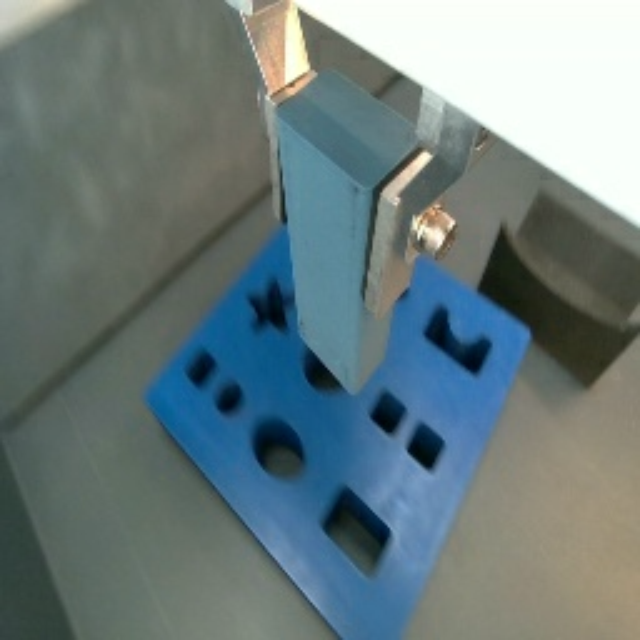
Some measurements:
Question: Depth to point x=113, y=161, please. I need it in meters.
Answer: Approx. 0.387 meters.

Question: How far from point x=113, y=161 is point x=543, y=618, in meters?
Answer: Approx. 0.472 meters.

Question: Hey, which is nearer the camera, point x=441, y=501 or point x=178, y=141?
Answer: Point x=441, y=501.

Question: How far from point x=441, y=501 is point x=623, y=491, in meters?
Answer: Approx. 0.169 meters.

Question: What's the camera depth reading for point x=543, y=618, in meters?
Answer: Approx. 0.279 meters.

